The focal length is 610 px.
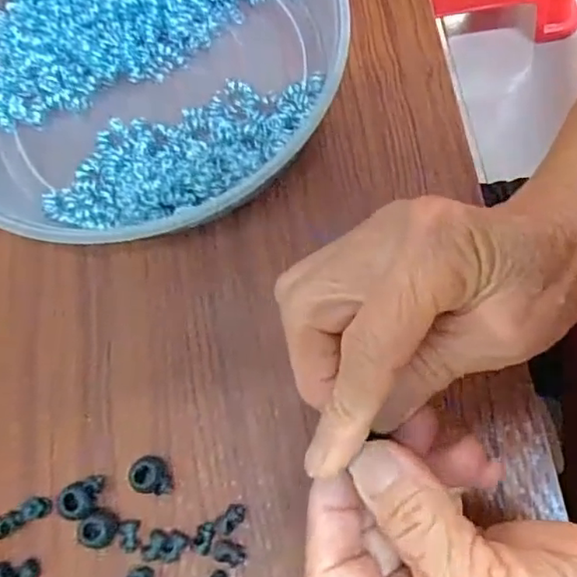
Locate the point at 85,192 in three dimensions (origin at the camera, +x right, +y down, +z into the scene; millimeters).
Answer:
(-104, -53, 350)

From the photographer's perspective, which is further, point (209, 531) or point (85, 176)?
point (85, 176)

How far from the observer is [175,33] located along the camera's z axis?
0.361 metres

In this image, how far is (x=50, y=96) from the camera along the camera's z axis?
14.71 inches

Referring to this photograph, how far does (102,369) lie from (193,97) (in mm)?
161

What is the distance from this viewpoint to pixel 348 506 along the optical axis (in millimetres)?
204

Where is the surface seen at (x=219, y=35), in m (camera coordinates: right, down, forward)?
(-0.038, -0.151, 0.364)

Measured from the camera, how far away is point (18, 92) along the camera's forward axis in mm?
378

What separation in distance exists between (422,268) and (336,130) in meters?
0.186

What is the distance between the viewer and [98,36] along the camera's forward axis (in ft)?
1.196

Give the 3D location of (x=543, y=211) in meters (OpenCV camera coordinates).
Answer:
(0.091, -0.028, 0.200)

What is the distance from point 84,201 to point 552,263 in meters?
0.253

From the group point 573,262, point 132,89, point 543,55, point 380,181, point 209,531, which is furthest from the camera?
point 543,55

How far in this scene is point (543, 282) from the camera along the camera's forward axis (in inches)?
7.20

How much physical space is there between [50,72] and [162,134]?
0.082m

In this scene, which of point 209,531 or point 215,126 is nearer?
point 209,531

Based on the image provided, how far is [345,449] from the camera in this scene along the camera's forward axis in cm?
18.9

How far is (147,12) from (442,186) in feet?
0.647

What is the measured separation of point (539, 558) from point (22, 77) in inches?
14.30

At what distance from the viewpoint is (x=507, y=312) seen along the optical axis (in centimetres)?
17.8

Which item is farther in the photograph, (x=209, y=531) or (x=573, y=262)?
(x=209, y=531)

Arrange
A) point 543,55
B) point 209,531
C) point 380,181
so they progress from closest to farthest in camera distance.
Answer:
point 209,531 → point 380,181 → point 543,55

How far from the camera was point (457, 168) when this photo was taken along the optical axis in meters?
0.315
